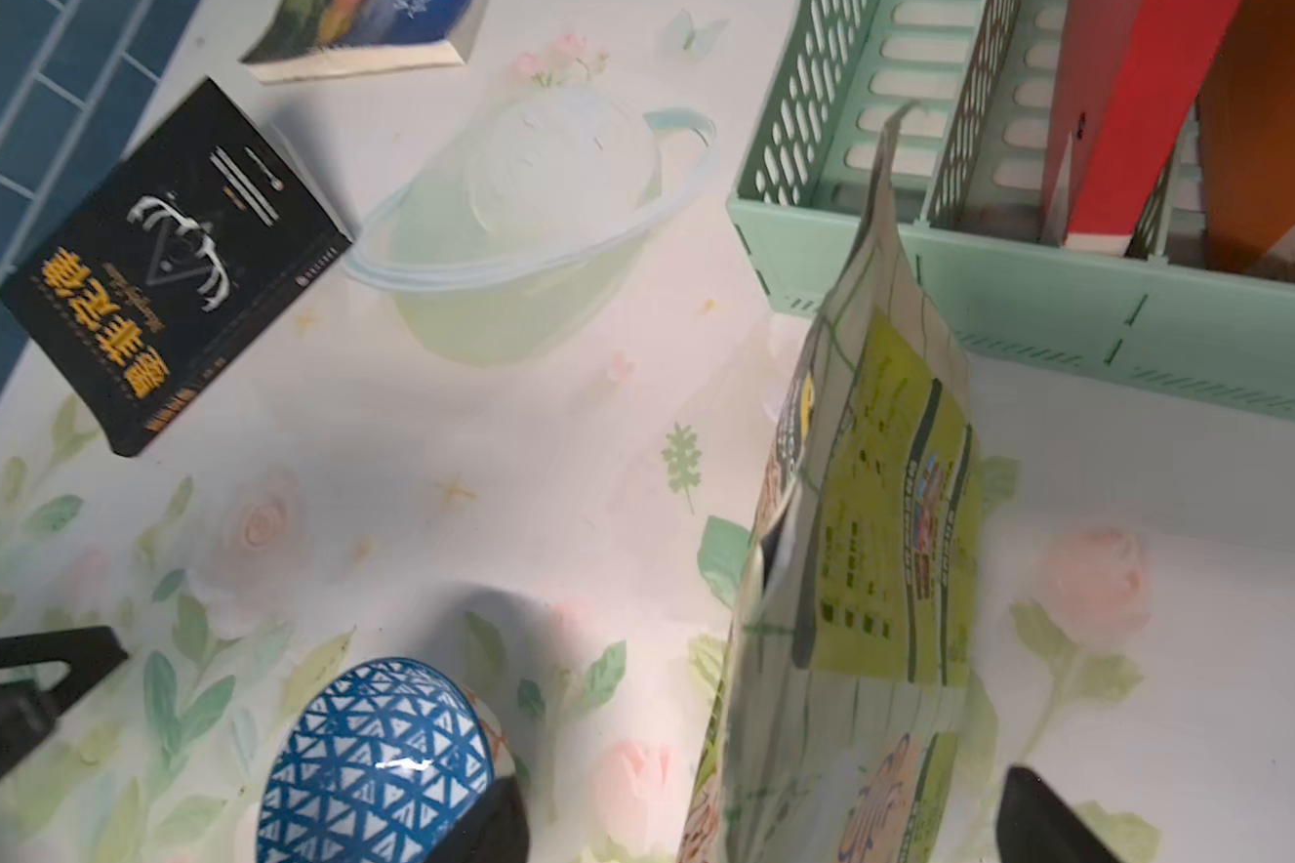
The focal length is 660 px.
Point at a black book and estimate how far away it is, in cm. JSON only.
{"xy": [199, 236], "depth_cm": 47.3}
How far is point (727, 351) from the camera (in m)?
0.372
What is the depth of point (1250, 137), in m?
0.285
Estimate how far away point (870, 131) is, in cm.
38.4
